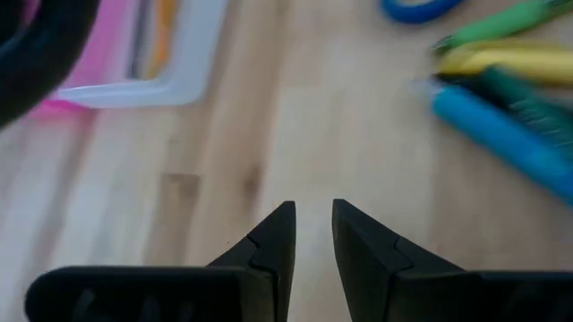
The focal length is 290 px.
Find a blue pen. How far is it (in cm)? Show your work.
Position in the image: (514, 142)
Opposite edges: (495, 153), (516, 122)
Apparent size = sqrt((516 - 495)**2 + (153 - 122)**2) = 37 px
Physical size ~ 1.4 cm
Distance from the camera = focal length * physical size / apparent size = 290 * 1.4 / 37 = 11.0 cm
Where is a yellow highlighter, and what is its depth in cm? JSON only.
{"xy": [540, 61], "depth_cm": 11.8}
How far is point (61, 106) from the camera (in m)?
0.26
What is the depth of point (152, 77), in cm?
22.5
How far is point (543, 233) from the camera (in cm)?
11.0
